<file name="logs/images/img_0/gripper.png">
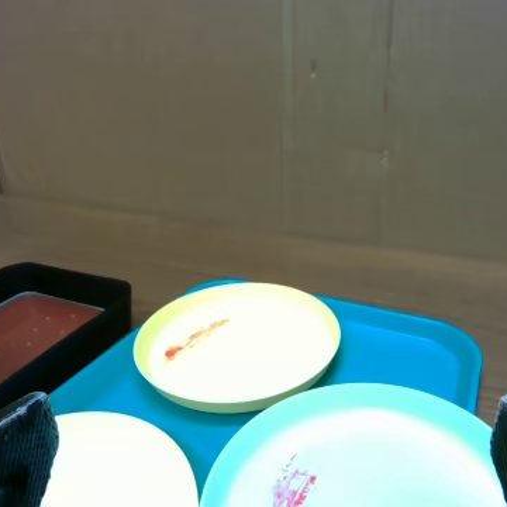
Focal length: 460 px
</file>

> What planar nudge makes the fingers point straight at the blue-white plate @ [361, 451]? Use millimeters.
right: 58 mm, down: 175 mm
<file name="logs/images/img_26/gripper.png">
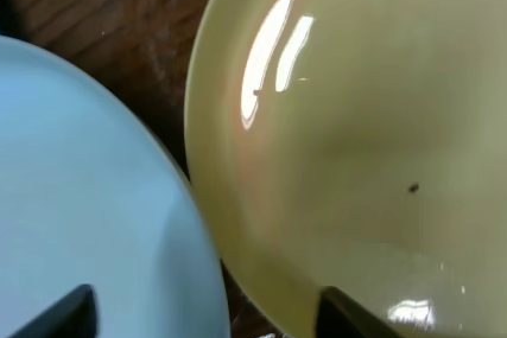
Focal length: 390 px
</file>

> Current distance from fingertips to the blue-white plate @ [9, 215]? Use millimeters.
109 mm
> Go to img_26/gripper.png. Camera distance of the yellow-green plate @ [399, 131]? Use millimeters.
133 mm
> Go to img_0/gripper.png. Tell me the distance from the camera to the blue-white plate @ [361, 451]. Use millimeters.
303 mm
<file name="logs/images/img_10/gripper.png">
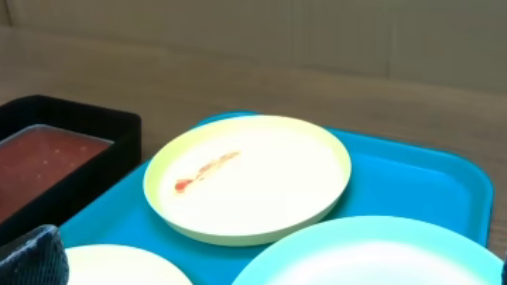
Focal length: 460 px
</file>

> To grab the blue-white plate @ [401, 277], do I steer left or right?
right
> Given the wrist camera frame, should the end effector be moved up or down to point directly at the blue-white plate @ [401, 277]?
down
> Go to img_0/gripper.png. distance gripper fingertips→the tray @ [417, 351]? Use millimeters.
341 mm
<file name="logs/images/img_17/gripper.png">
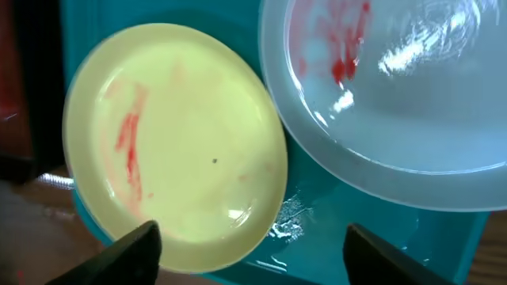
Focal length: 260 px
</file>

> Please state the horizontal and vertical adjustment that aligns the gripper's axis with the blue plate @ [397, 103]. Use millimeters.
right: 88 mm, up: 28 mm
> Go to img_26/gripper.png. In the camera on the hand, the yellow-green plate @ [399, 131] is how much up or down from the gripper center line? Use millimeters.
up: 27 mm
